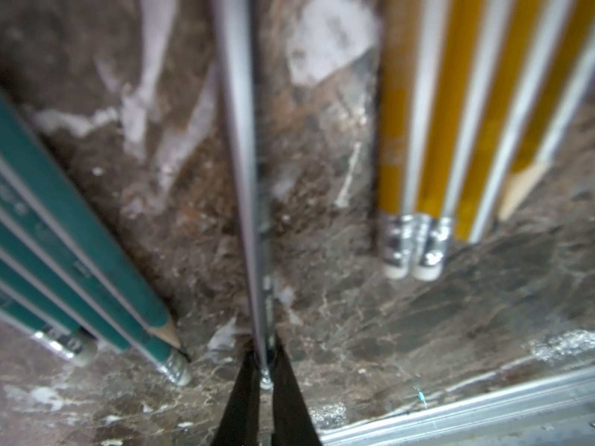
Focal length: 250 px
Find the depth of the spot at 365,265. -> 6.8 centimetres
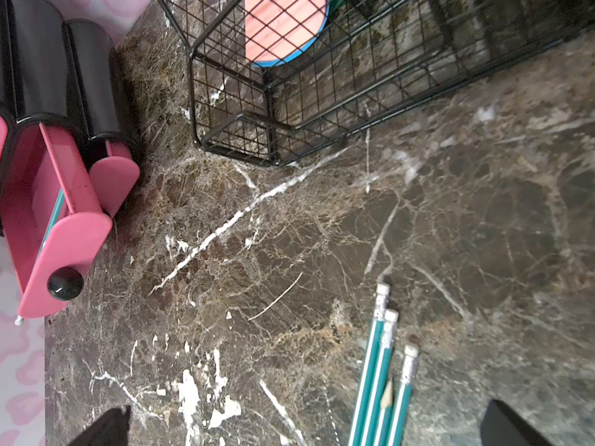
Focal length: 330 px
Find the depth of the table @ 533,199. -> 15.7 centimetres
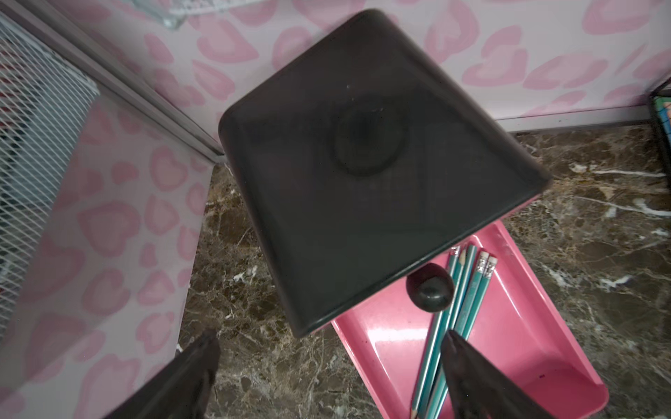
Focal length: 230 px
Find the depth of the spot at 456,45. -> 25.5 centimetres
